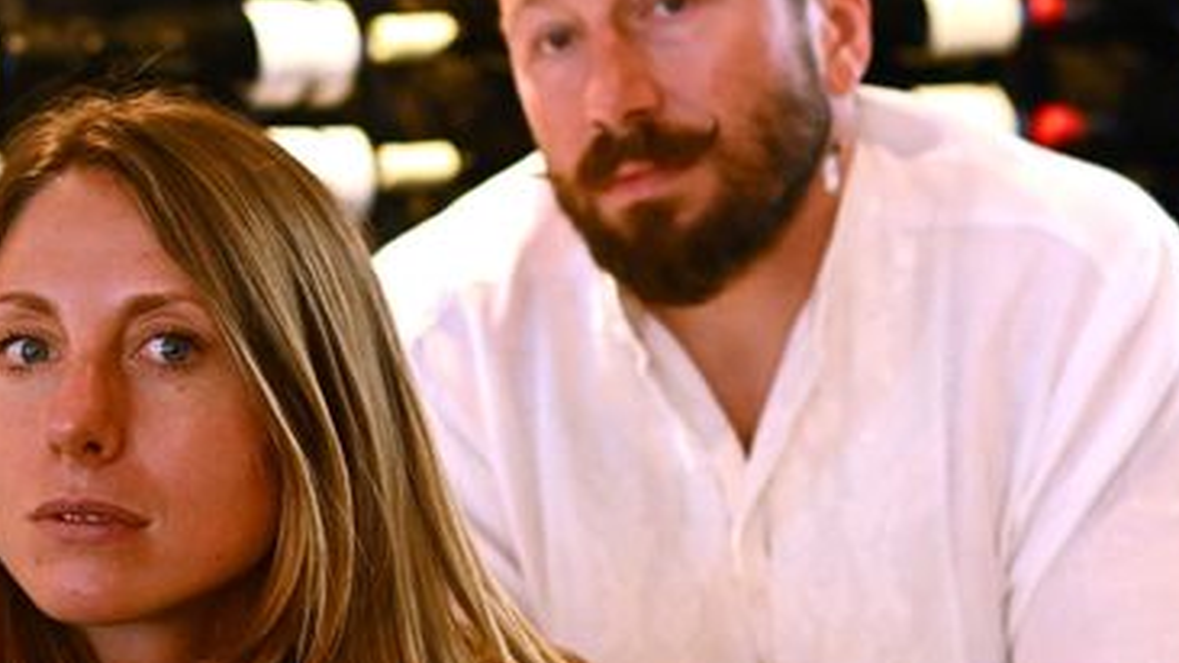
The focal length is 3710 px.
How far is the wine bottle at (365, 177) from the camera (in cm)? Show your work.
Edges: (268, 134), (463, 168)
Actual size ≈ 22.9 cm
Size in the image = √((463 - 268)² + (168 - 134)²) = 198 px
Depth = focal length × actual size / size in the image = 3710 × 22.9 / 198 = 429.1 cm
